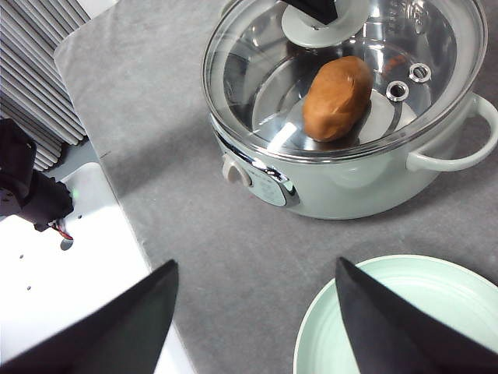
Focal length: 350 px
x, y, z in centimetres of the potato relative to the camera (x right, y down, z forward)?
Answer:
(7.5, -7.8, 32.7)
